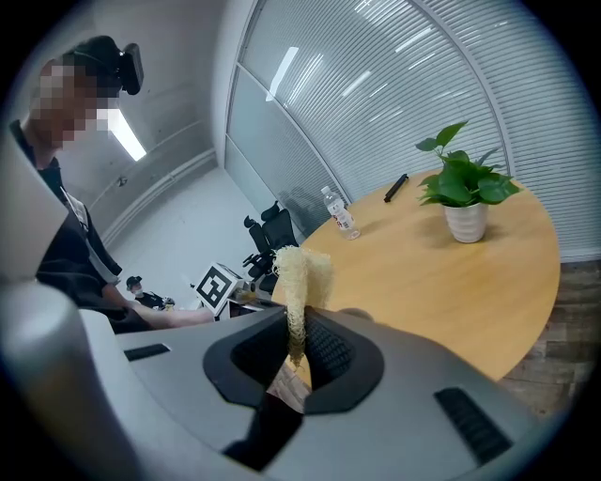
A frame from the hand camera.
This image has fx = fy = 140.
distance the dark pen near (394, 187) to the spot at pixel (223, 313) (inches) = 32
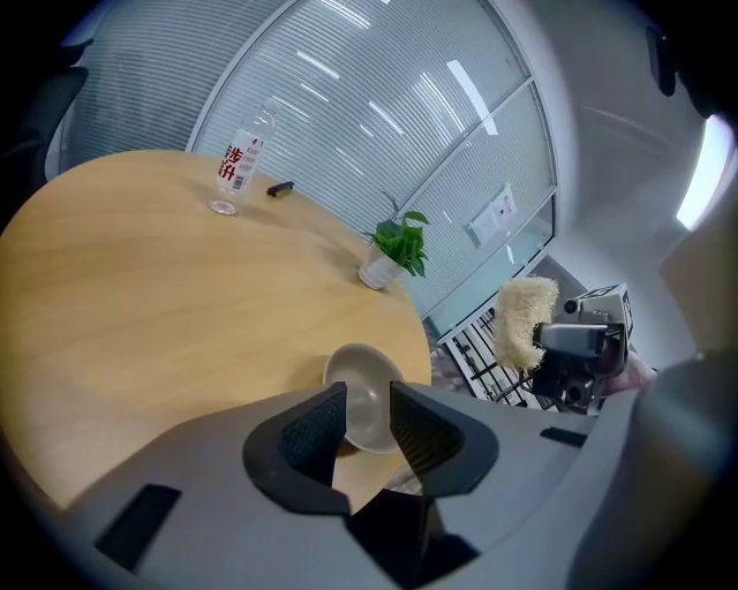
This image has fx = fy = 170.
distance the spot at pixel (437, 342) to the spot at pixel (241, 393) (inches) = 85
